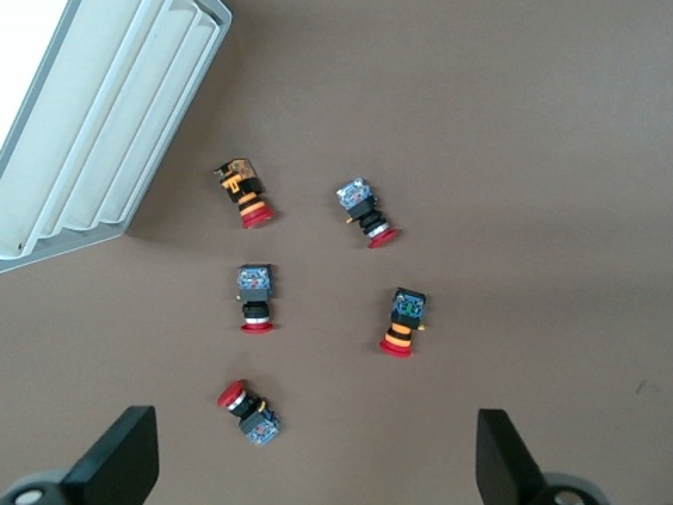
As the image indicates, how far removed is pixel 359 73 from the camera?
0.610 meters

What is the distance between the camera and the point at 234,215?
645 mm

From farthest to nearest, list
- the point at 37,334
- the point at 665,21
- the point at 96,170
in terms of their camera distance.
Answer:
the point at 37,334
the point at 665,21
the point at 96,170

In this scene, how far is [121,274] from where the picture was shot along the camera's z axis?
0.665 m

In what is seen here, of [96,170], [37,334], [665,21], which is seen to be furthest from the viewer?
[37,334]

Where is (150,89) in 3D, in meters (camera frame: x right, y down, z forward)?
(-0.183, -0.161, 0.534)

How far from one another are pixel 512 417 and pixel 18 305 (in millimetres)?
624

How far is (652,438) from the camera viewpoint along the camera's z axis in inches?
26.15

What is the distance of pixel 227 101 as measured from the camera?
0.623 metres

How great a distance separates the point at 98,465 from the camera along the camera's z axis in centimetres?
12.1

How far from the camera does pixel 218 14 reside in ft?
1.849

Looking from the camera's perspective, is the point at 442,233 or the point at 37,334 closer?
the point at 442,233

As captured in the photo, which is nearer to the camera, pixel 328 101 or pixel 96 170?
pixel 96 170

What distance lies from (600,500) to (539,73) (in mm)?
579

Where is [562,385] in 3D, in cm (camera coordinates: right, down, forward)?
(27.6, 16.1, 65.8)

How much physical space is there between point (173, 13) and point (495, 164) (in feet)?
1.232

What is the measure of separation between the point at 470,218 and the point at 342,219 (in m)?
0.149

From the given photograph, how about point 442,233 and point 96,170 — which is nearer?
point 96,170

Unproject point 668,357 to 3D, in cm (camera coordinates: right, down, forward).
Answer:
(40.1, 12.6, 64.6)

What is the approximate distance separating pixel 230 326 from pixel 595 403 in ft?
1.495

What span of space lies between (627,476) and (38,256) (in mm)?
710

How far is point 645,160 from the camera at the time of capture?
1.998ft

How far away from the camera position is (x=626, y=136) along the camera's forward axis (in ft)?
1.987
